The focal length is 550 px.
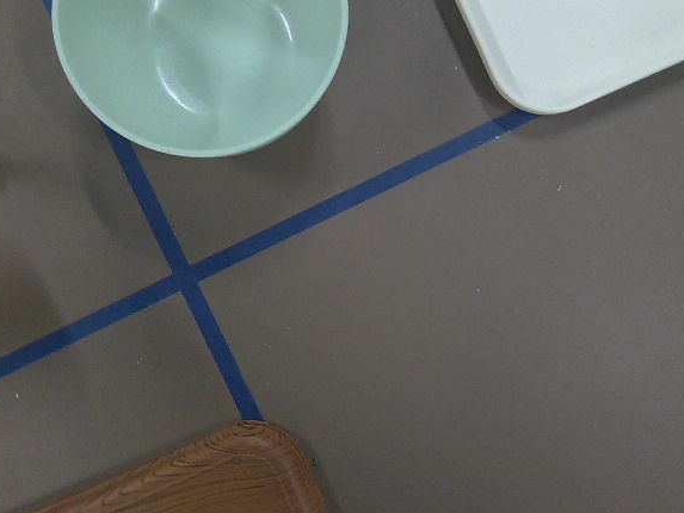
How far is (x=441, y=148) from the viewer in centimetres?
30.8

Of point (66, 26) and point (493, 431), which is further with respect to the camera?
point (493, 431)

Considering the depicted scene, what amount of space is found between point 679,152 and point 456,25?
0.146m

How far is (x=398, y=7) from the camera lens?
1.012 ft

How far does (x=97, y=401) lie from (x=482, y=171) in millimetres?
245

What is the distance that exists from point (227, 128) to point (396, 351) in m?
0.151

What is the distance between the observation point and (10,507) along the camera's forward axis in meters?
0.297

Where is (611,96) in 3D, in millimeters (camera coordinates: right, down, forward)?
(153, -91, 311)

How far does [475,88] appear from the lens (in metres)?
0.309

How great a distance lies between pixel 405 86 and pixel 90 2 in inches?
6.45

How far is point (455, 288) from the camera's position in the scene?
0.307 meters

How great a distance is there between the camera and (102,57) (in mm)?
267

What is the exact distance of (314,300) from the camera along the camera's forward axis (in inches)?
12.00

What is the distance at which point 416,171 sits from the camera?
0.308 m

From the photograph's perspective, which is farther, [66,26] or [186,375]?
[186,375]

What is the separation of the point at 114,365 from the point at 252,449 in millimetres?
88

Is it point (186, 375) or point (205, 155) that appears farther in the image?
point (186, 375)

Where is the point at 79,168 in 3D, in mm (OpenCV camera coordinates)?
(-143, -48, 303)

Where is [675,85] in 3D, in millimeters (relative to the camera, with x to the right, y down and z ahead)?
(190, -98, 312)

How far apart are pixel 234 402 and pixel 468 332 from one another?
134mm

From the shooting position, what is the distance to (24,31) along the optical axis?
0.304 m
